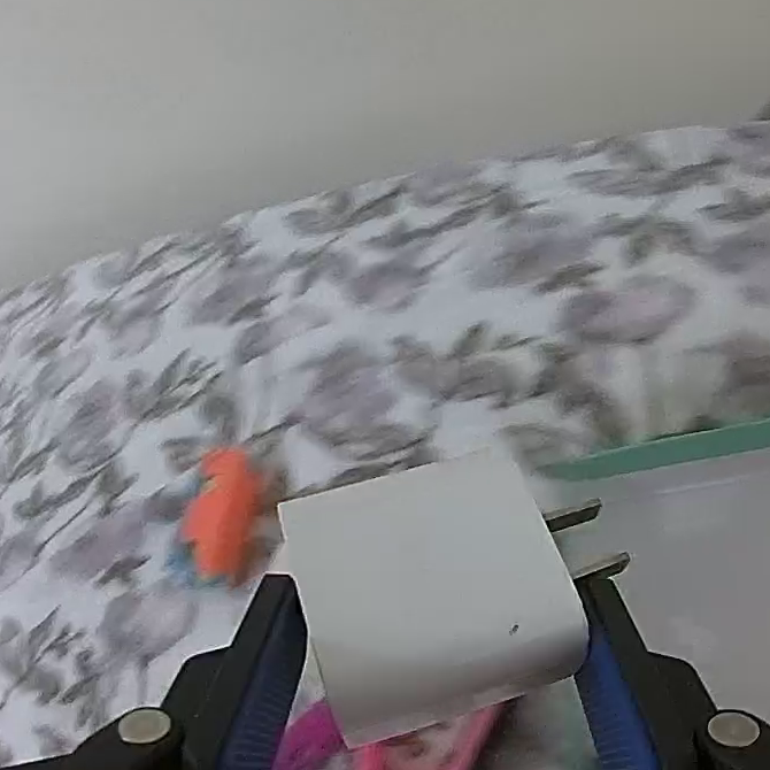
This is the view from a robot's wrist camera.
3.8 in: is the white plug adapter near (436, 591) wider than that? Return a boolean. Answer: false
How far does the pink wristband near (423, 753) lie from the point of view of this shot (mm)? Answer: 252 mm
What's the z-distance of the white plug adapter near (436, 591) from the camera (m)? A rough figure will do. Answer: 0.10 m
